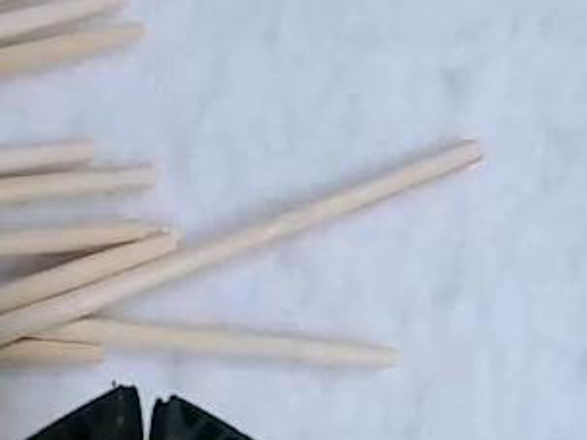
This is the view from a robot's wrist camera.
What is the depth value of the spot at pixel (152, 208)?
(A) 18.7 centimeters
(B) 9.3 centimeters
A
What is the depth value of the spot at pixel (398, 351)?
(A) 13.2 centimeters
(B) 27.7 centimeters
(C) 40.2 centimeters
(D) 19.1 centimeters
D
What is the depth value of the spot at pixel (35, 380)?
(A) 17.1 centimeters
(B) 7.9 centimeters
A
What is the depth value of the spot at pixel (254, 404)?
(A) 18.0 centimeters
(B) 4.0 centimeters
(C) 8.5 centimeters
A
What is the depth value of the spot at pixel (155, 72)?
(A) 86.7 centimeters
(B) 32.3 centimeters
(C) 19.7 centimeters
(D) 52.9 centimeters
C
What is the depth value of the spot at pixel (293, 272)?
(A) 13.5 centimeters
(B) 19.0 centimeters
B
